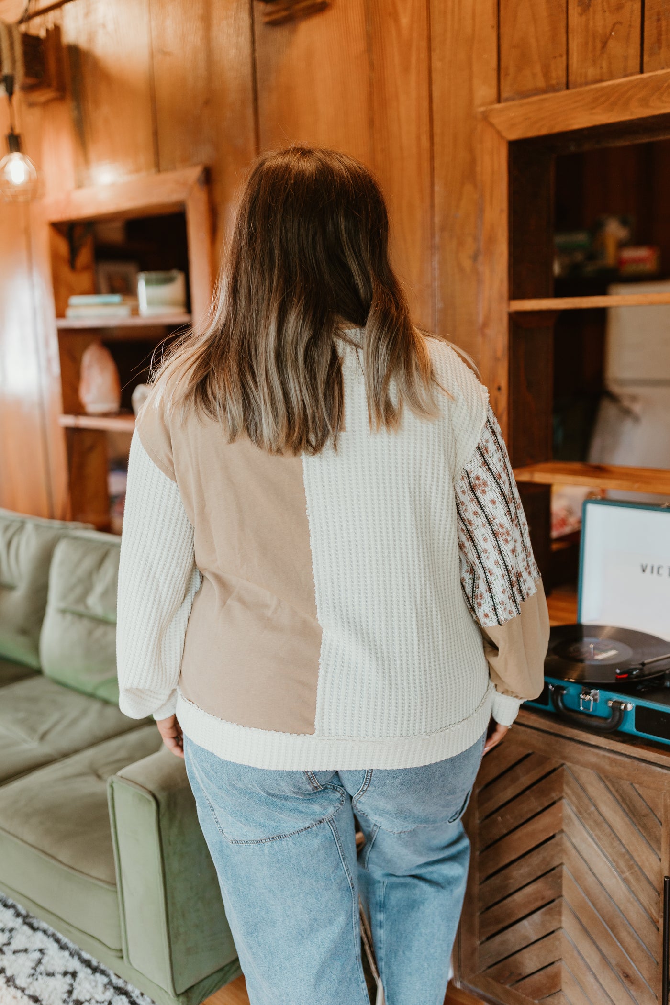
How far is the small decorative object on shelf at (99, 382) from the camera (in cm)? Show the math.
Edge pixels: (99, 342), (99, 413)
True span: about 23.9 cm
Span in the image = 413 - 342 = 71 px
Focal length: about 840 px
Depth = focal length * true span / span in the image = 840 * 23.9 / 71 = 282.8 cm
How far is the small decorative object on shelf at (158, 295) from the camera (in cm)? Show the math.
Edge pixels: (137, 293), (185, 293)
True span: about 14.3 cm
Span in the image = 185 - 137 = 48 px
Depth = focal length * true span / span in the image = 840 * 14.3 / 48 = 250.2 cm
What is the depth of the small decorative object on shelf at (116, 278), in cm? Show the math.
Edge pixels: (96, 278), (137, 278)
True span: about 16.6 cm
Span in the image = 137 - 96 = 41 px
Depth = focal length * true span / span in the image = 840 * 16.6 / 41 = 340.1 cm
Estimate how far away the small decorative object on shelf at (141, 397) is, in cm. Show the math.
Edge pixels: (150, 384), (134, 414)
True span: about 10.5 cm
Span in the image = sqrt((150 - 134)^2 + (414 - 384)^2) = 34 px
Depth = focal length * true span / span in the image = 840 * 10.5 / 34 = 259.4 cm
